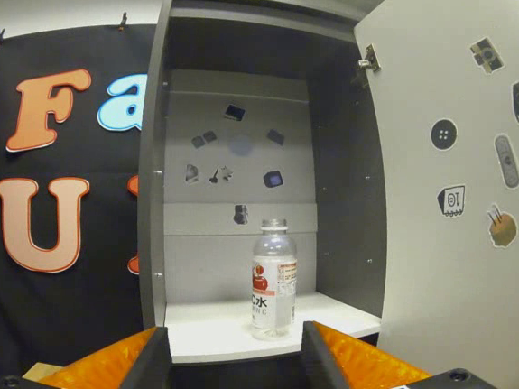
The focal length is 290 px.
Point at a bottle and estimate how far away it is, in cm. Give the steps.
Pixel: (275, 251)
Opposite edges: (251, 279), (296, 279)
Apparent size = 296 − 251 = 45 px
True size ≈ 6.3 cm
Distance from the camera = focal length × true size / apparent size = 290 × 6.3 / 45 = 40.6 cm
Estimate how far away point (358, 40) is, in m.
0.428
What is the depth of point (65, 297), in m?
0.686
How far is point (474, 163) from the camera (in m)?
0.235
